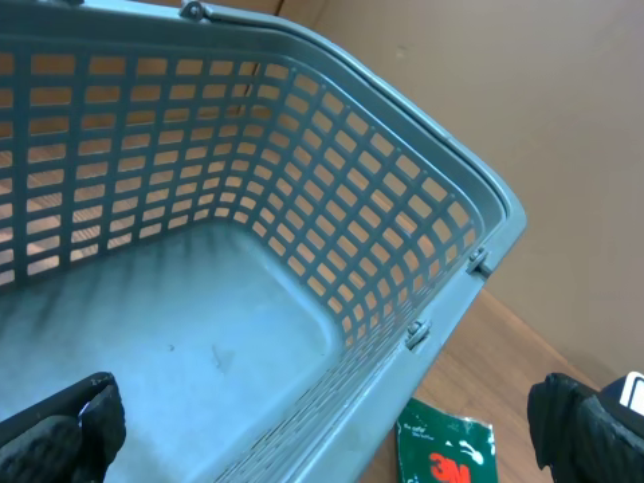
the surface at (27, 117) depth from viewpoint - 0.294 meters
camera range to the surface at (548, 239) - 0.728 meters
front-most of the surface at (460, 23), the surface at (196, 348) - the surface at (196, 348)
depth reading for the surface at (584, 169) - 0.665 meters
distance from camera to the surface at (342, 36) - 0.809 meters
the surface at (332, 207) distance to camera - 0.502 meters
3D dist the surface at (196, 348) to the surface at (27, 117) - 0.239 meters
